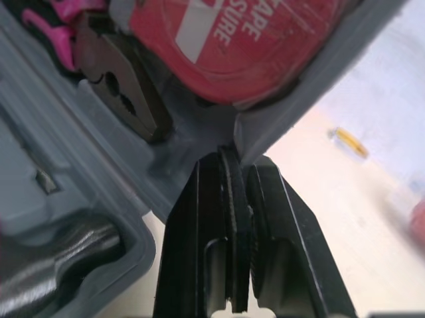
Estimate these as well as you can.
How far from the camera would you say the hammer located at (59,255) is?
80 millimetres.
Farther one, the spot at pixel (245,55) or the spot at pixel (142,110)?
The spot at pixel (142,110).
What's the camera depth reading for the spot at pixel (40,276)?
74 millimetres.
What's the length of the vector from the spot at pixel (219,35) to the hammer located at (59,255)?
79 millimetres.
